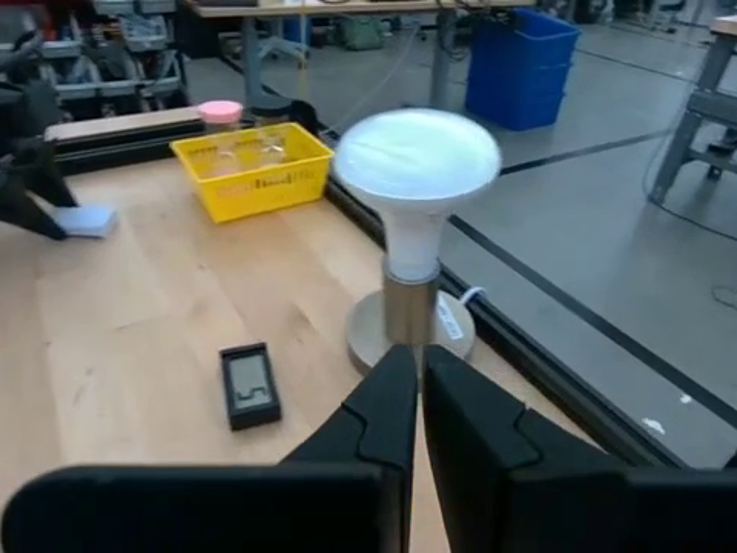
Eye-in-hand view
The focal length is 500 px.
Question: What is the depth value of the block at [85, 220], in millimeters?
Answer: Estimated at 500mm.

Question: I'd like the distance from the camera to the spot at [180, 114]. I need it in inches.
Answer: That's 29.5in.

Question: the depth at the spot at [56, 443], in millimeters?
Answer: It's about 311mm away.

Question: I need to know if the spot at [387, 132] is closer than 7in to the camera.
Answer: nope

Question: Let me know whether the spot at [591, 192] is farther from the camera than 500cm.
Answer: nope

